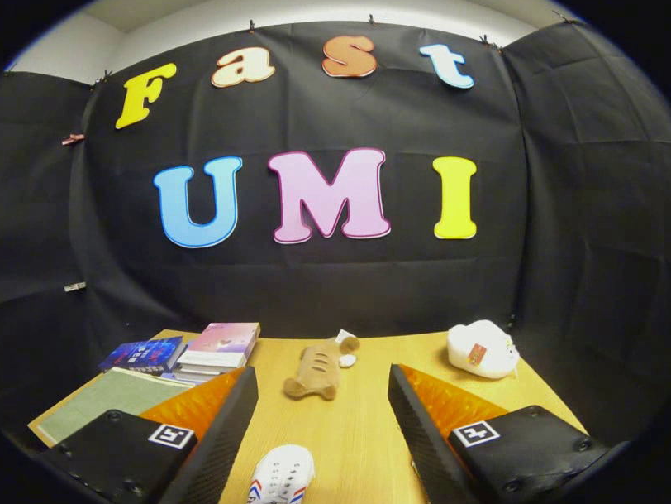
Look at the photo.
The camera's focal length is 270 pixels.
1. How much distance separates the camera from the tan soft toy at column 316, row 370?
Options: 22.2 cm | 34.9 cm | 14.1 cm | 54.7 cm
54.7 cm
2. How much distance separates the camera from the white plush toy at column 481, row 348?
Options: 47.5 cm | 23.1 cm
47.5 cm
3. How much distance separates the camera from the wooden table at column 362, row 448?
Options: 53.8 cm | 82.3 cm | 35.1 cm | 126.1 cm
35.1 cm
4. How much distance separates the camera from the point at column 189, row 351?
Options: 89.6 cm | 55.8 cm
55.8 cm
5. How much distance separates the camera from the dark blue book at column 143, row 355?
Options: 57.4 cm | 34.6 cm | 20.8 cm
57.4 cm
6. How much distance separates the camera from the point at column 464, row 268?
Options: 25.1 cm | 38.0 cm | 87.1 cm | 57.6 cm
87.1 cm
